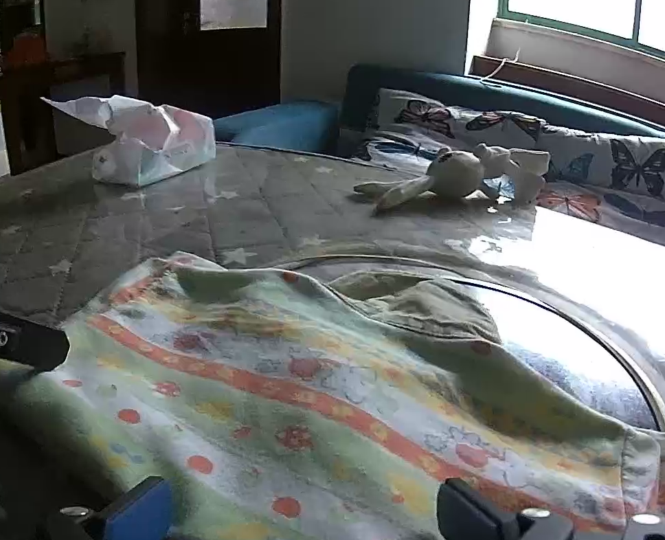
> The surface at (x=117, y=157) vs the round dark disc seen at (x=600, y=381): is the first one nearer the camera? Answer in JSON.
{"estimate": false}
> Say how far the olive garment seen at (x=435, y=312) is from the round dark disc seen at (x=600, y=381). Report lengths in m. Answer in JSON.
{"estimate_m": 0.103}
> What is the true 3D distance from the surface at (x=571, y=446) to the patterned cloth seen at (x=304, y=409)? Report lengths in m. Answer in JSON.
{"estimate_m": 0.120}
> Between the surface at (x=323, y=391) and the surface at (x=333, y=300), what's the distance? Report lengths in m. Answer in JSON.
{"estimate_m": 0.079}
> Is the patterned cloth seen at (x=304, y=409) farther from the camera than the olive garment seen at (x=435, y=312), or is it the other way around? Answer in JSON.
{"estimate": "olive garment"}
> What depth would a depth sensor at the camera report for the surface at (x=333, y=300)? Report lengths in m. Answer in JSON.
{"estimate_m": 0.271}
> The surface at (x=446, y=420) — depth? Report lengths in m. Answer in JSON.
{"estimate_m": 0.202}
